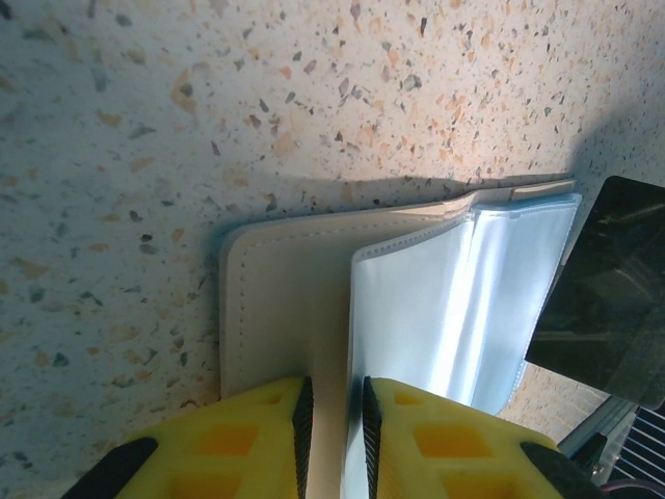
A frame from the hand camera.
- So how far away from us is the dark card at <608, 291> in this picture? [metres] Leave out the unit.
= 0.160
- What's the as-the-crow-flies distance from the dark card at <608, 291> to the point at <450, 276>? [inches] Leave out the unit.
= 3.4
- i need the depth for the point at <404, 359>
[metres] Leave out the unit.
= 0.114
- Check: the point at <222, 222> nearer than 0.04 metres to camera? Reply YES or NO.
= NO
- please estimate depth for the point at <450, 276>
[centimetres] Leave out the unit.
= 11.9
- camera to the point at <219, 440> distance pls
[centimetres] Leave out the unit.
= 6.5
